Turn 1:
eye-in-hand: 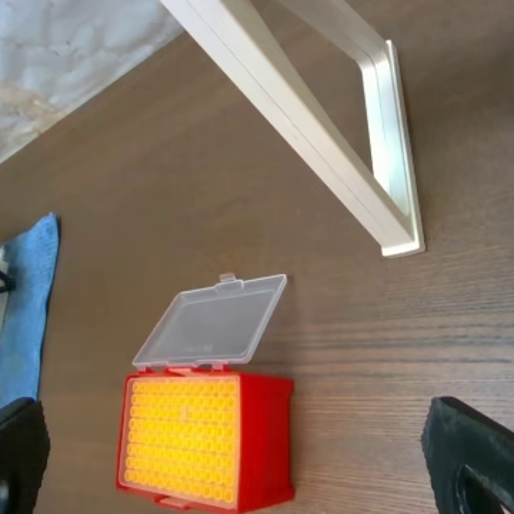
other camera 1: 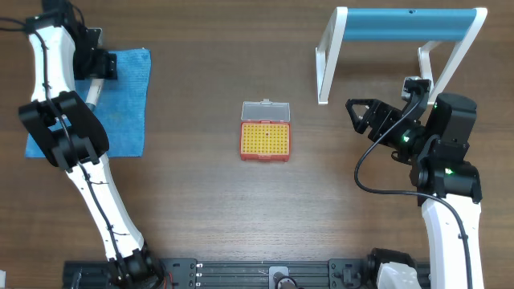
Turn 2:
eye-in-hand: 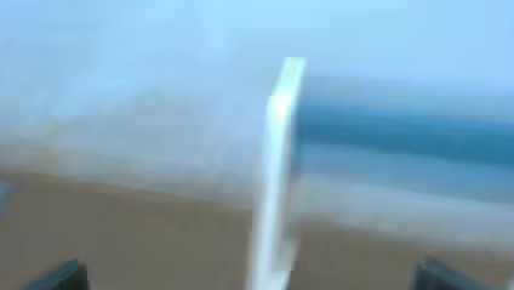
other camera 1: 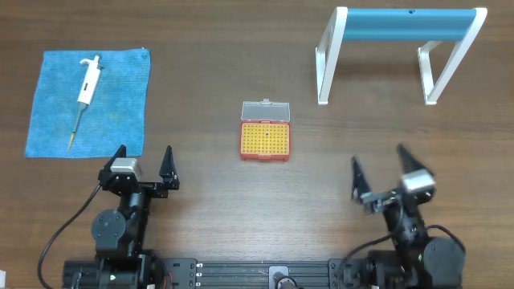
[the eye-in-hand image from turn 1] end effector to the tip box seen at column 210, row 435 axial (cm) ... 14
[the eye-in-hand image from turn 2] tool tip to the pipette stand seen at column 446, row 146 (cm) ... 31
